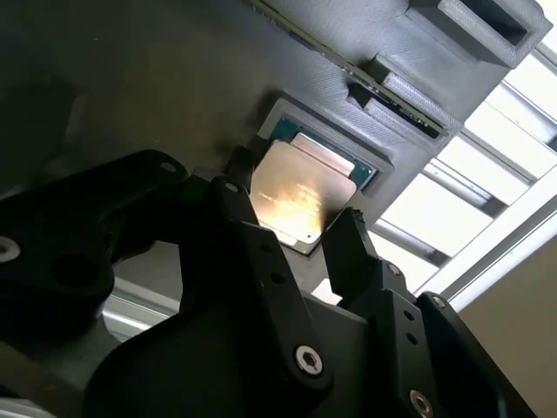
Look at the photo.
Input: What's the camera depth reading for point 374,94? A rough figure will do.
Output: 12cm
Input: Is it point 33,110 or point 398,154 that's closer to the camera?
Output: point 33,110
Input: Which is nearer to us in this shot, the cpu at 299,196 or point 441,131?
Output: point 441,131
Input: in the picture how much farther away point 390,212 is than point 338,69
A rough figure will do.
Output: 4cm
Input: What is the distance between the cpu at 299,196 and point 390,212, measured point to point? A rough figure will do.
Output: 6cm
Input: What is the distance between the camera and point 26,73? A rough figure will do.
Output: 13cm
